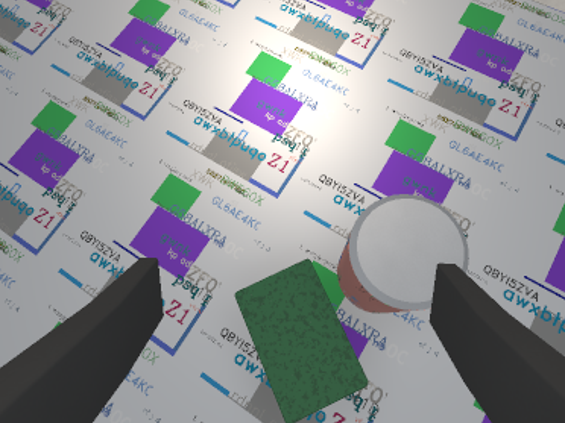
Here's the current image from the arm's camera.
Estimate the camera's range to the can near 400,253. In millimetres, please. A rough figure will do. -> 204mm
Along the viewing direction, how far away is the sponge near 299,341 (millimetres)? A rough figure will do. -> 280mm
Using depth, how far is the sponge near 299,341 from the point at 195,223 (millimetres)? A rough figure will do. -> 144mm
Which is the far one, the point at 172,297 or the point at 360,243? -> The point at 172,297
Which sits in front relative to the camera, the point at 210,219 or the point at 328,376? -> The point at 328,376
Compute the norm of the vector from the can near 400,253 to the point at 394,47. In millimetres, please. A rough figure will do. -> 269mm
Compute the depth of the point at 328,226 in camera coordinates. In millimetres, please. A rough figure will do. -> 336mm
